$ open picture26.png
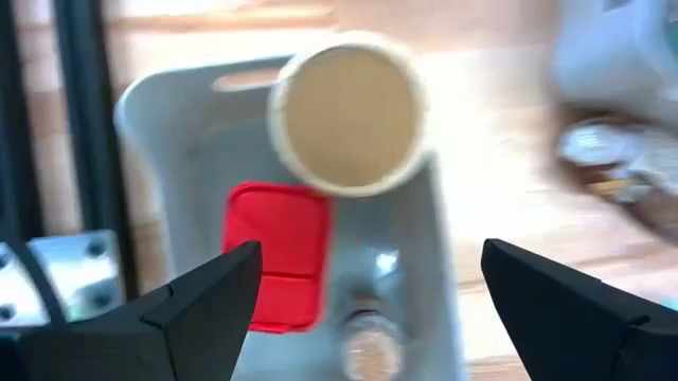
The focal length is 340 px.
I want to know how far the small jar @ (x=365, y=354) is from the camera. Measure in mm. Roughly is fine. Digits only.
178

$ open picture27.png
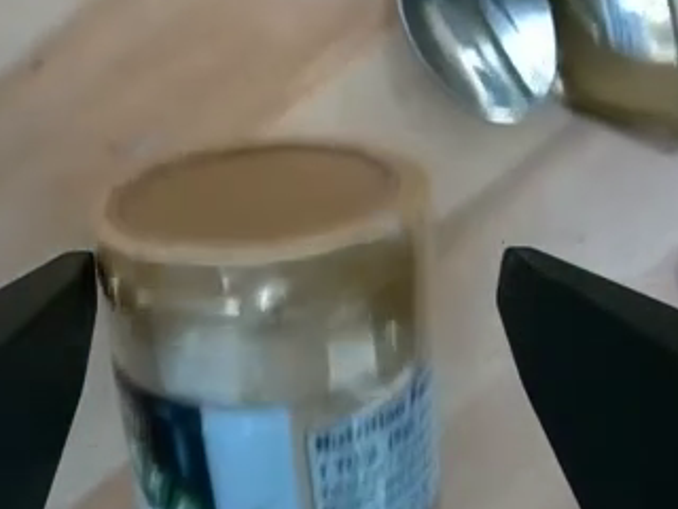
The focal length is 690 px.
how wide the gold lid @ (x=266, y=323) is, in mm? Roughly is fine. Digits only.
50

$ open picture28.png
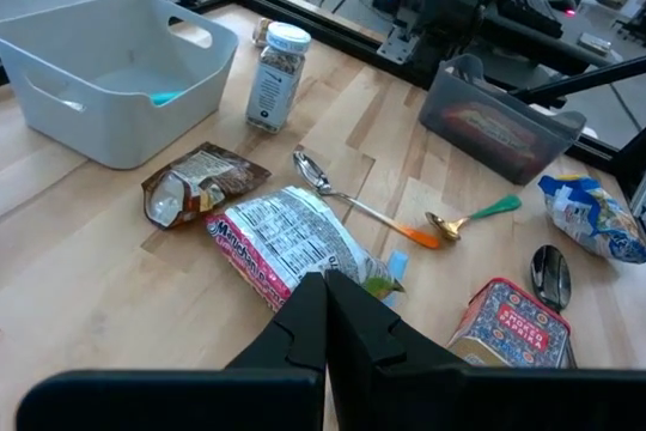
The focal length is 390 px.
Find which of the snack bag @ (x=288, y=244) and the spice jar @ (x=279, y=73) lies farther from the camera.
spice jar

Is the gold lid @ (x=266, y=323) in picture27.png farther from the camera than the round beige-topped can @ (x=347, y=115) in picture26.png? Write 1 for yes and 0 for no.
0

